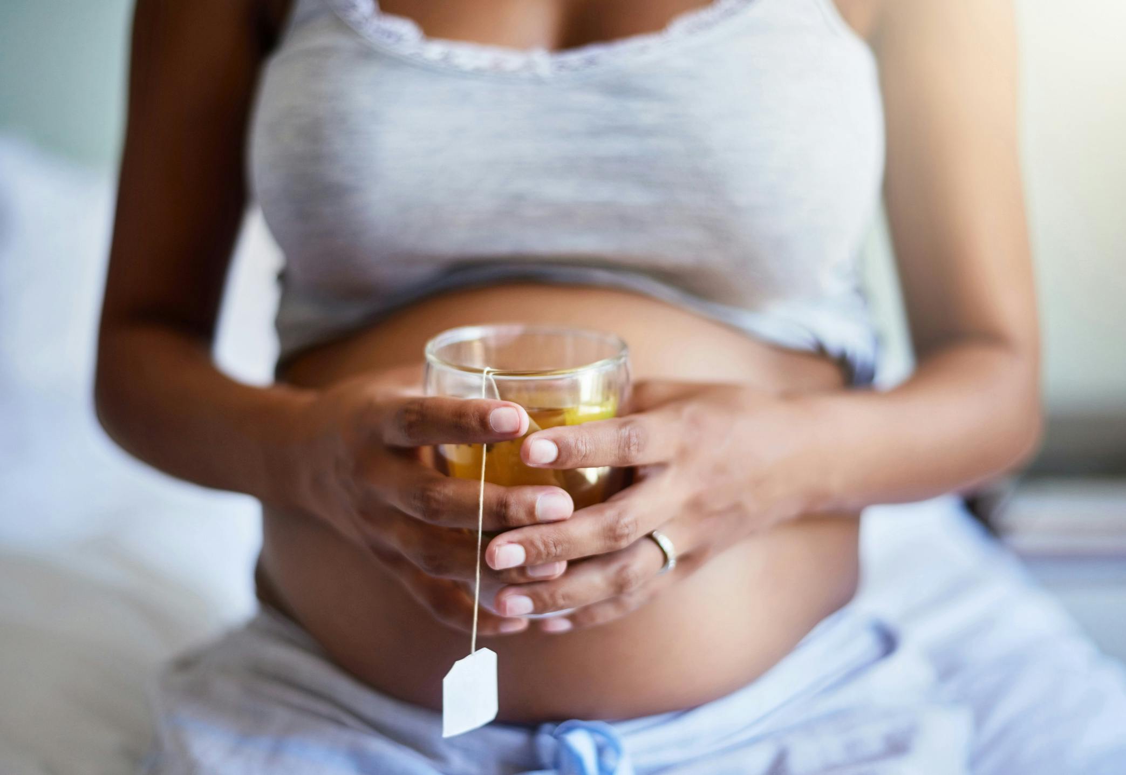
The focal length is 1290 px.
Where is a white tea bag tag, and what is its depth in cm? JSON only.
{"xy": [470, 693], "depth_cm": 52.8}
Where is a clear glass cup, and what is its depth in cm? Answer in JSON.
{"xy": [536, 388], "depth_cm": 53.4}
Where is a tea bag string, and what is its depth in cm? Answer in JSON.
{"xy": [479, 522], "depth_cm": 52.6}
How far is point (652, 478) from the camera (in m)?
0.563
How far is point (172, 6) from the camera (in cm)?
75.0
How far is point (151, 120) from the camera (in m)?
0.758
